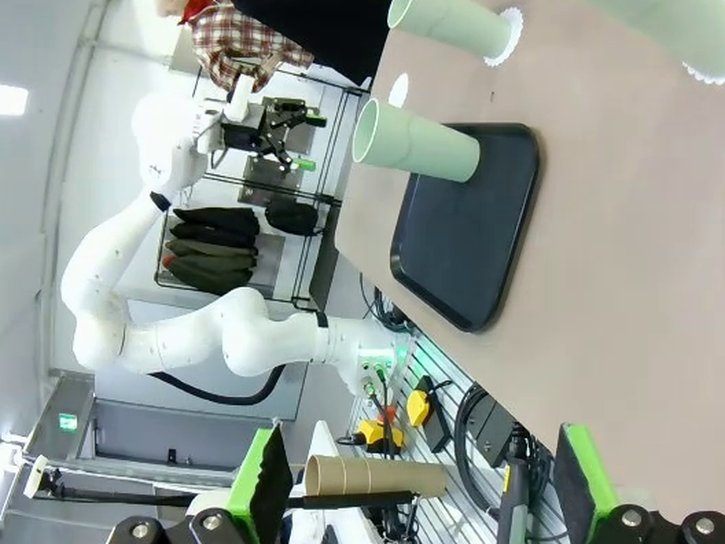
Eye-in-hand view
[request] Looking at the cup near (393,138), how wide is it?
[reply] The cup near (393,138): about 7.0 centimetres.
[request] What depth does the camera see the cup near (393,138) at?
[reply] It's roughly 58.8 centimetres from the lens.
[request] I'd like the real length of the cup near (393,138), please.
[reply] It's about 17.3 centimetres long.
